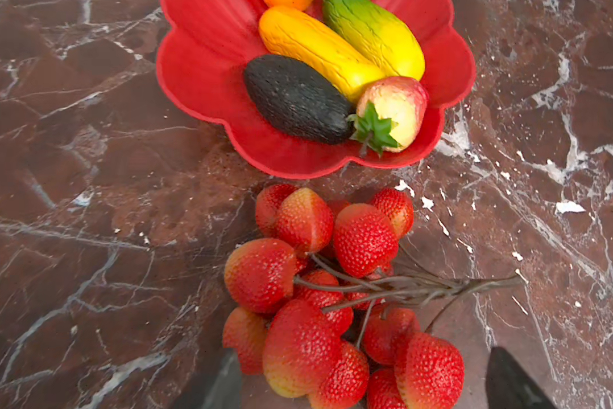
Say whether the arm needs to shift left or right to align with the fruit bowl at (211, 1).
left
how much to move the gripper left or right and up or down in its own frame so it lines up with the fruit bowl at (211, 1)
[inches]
4.9 to the left / 1.9 up
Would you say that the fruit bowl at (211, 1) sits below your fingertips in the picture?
no
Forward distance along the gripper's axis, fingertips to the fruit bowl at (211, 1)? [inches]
11.2
